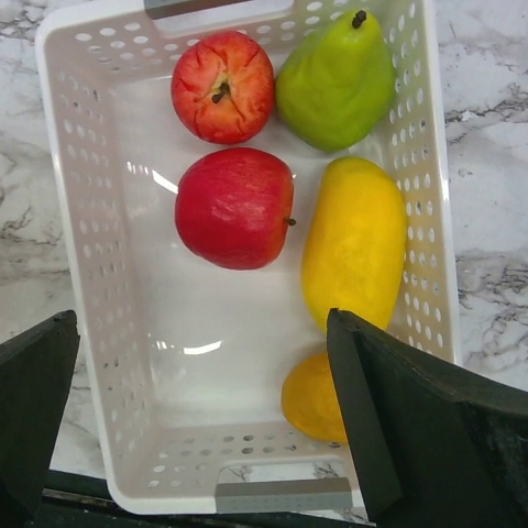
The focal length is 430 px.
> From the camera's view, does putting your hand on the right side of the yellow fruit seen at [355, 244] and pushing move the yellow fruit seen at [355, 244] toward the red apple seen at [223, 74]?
Yes
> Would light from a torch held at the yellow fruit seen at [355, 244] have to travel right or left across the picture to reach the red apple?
Left
